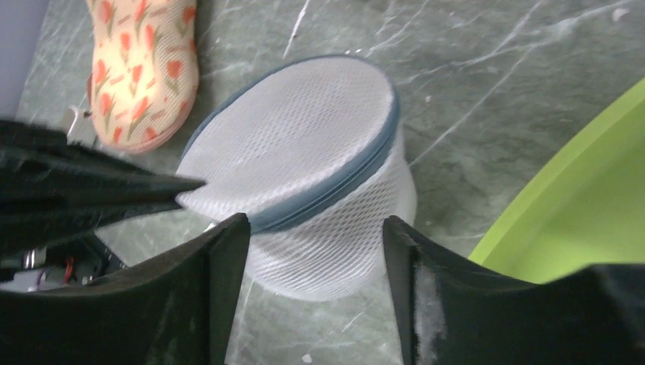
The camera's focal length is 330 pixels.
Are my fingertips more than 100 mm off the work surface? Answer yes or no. Yes.
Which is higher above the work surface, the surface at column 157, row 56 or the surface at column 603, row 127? The surface at column 603, row 127.
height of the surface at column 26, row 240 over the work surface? 224 mm.
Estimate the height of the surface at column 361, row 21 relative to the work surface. 0 mm.
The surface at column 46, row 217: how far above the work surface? 218 mm.
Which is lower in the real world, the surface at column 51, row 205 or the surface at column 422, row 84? The surface at column 422, row 84.
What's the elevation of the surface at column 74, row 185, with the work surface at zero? 210 mm.
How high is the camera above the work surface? 296 mm.
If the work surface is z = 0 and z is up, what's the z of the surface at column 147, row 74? 38 mm.
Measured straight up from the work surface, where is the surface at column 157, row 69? 47 mm.
